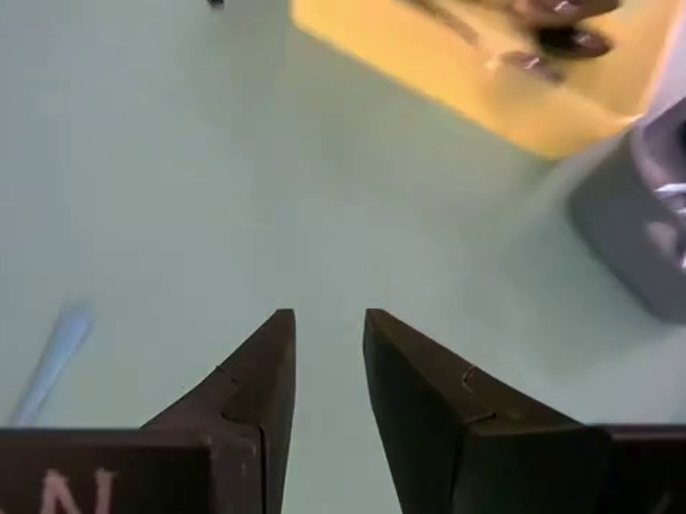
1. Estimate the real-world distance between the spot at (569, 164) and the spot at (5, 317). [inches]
15.5 inches.
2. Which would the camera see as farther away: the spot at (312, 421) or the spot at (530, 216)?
The spot at (530, 216).
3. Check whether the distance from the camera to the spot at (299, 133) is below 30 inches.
Yep.
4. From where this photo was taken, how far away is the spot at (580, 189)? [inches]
13.2 inches.
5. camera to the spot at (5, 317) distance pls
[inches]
9.9 inches.
